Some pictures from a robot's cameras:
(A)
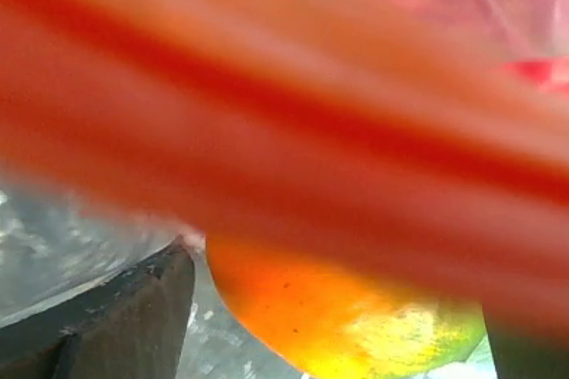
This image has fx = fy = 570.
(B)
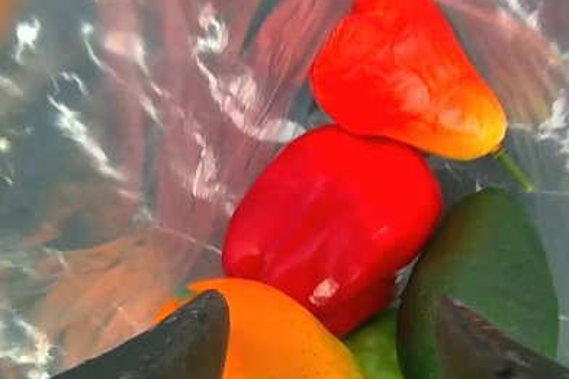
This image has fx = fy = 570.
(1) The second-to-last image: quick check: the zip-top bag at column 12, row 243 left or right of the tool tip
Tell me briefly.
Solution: That's left.
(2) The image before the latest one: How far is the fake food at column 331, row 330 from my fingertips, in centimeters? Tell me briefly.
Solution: It's 2.0 cm.
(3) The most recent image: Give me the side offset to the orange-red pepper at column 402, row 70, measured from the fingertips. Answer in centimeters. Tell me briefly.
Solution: Should be 2.6 cm to the right.
